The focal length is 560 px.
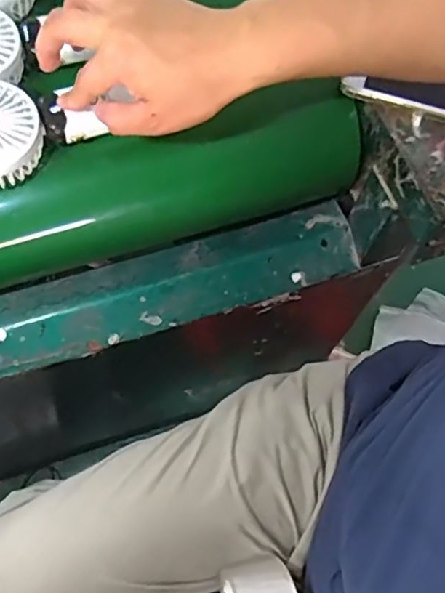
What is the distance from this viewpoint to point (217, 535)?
0.47m

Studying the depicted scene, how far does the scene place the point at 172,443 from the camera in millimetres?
510

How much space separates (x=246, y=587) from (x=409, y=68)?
1.357ft

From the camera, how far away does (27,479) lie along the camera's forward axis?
3.534 ft

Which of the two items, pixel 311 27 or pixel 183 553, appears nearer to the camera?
pixel 311 27

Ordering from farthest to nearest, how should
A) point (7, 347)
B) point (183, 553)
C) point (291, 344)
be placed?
point (291, 344)
point (7, 347)
point (183, 553)

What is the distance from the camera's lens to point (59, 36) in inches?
16.39

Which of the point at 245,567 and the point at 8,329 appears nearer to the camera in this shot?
the point at 245,567

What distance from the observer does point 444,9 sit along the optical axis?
14.56 inches

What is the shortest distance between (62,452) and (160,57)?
882 millimetres

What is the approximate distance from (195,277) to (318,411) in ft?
0.64

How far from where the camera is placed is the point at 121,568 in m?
0.45

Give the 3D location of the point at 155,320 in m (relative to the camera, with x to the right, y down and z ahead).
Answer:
(-0.072, 0.026, 0.599)

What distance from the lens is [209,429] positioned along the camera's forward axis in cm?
51.2

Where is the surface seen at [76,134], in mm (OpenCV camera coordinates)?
(-125, -139, 482)

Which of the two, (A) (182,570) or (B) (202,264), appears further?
(B) (202,264)

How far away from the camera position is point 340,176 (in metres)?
0.59

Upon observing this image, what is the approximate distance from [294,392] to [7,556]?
28.3 centimetres

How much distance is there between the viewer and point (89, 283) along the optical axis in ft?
1.97

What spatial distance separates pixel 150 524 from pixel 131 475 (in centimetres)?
4.4

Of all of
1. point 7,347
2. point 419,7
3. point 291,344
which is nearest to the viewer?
point 419,7

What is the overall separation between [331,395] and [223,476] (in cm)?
12.8

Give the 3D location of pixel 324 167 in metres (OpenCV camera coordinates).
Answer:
(0.101, -0.128, 0.578)
